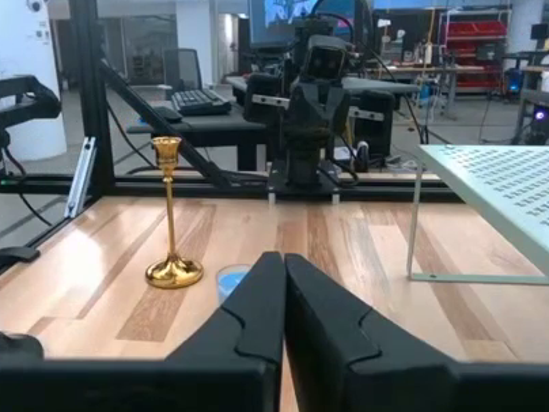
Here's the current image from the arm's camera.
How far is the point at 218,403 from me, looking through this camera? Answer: 1.4 in.
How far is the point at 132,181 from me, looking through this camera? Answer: 31.5 in.
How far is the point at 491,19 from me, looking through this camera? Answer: 162.5 in.
